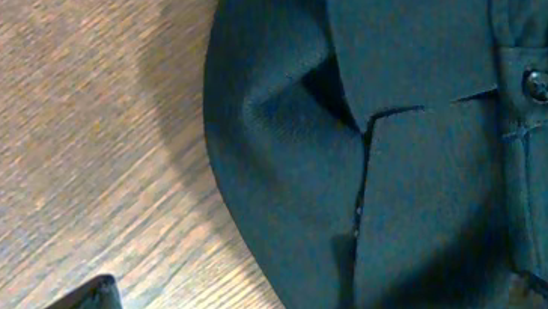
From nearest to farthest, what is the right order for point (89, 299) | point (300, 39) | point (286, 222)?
1. point (89, 299)
2. point (300, 39)
3. point (286, 222)

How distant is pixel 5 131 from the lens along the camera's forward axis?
15.6cm

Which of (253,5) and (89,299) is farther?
(253,5)

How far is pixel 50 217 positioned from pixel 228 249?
0.189 feet

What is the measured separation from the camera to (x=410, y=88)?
0.153 metres

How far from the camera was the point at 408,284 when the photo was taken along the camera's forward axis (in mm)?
171

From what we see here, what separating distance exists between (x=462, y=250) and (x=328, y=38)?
0.290 feet

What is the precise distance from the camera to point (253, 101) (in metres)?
0.142

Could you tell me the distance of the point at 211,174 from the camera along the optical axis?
168mm

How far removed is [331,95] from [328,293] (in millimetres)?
70

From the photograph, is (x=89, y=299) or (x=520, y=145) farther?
(x=520, y=145)

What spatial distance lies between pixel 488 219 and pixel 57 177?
143mm

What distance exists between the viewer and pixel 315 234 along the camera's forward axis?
0.164m

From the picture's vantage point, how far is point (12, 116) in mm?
156

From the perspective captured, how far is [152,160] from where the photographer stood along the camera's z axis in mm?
164

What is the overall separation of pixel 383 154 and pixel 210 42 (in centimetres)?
6.6

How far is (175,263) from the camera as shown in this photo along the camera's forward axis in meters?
0.172

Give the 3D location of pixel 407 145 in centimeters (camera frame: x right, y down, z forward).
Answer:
(4.4, -0.3, 16.0)

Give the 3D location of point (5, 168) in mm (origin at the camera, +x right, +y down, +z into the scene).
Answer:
(-83, 4, 159)

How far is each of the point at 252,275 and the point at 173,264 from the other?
27 millimetres

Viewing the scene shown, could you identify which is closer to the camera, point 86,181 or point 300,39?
point 300,39

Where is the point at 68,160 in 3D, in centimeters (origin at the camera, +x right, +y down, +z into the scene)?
(-6.4, 0.2, 16.1)

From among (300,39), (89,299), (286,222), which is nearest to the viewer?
(89,299)
